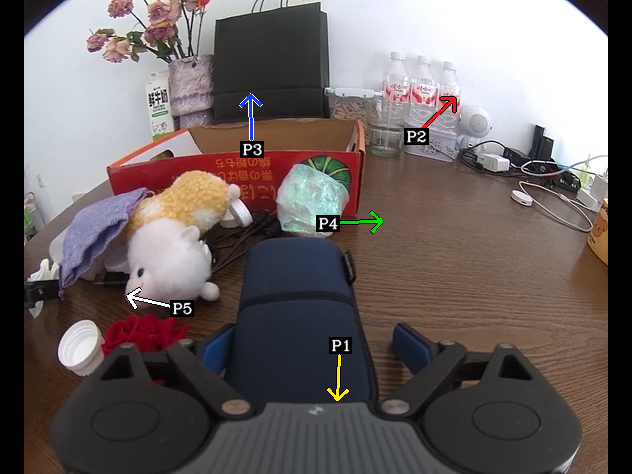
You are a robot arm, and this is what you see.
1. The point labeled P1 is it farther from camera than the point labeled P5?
Nope.
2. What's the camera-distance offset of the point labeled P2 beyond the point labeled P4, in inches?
7.7 inches.
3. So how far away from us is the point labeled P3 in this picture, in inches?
19.7 inches.
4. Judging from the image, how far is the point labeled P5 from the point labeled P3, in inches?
20.8 inches.
